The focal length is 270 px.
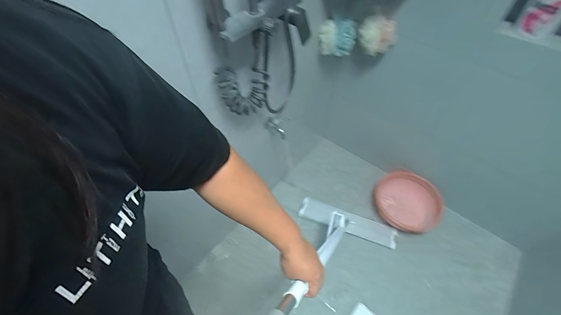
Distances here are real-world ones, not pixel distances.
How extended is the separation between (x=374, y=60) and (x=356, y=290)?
39.48 inches

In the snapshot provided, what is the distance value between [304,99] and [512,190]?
1190mm

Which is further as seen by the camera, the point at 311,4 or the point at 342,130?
the point at 342,130

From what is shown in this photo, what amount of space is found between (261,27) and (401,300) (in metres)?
1.22

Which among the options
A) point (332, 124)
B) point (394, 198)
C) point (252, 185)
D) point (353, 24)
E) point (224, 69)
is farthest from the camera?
point (332, 124)

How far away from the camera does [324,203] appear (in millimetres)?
1471

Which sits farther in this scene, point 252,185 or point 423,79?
point 423,79

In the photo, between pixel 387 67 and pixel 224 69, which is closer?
pixel 224 69

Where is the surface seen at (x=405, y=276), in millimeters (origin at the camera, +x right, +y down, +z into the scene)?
(573, 547, 1221)

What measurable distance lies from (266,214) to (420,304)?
109.5 centimetres

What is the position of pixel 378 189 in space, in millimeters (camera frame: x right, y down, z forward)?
(528, 173, 1443)

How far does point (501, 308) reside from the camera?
1186 millimetres

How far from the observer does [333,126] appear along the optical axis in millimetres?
1562

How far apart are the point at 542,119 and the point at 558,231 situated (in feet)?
2.11

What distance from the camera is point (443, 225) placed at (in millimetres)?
1417

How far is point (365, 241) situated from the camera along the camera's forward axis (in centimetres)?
132.0

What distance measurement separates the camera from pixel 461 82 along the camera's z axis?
109.6cm

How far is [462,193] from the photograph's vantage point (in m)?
1.53

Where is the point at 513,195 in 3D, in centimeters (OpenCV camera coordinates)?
(123.2, 20.2, 140.8)

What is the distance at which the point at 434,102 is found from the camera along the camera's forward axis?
1211 millimetres

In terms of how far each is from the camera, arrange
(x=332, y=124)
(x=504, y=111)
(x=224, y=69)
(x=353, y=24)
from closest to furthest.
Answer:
(x=224, y=69)
(x=353, y=24)
(x=504, y=111)
(x=332, y=124)

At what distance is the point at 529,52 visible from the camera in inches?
36.15

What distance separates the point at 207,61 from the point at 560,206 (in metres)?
1.76
